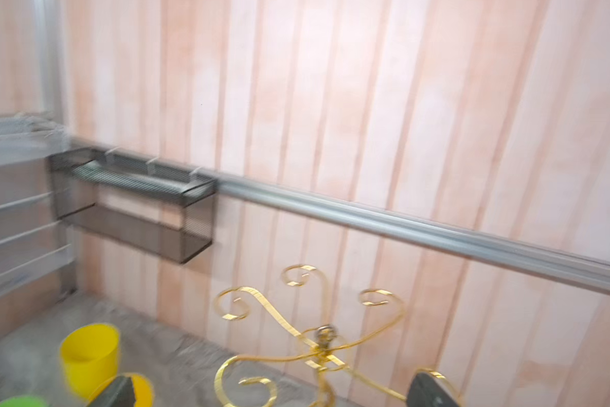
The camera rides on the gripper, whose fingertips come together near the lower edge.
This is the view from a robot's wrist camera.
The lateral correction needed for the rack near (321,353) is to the right.
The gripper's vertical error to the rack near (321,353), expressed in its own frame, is 0.210 m down.
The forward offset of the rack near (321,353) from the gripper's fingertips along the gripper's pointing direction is 0.190 m.
